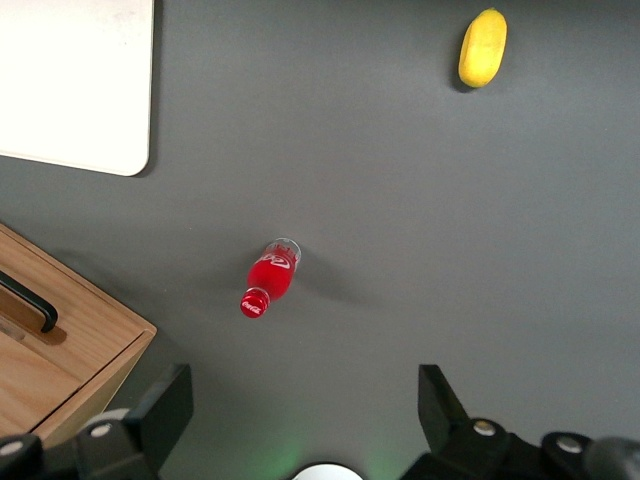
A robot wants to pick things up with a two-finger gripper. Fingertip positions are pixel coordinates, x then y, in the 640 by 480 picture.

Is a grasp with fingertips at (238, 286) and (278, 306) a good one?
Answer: Yes

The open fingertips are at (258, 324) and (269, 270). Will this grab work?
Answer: Yes

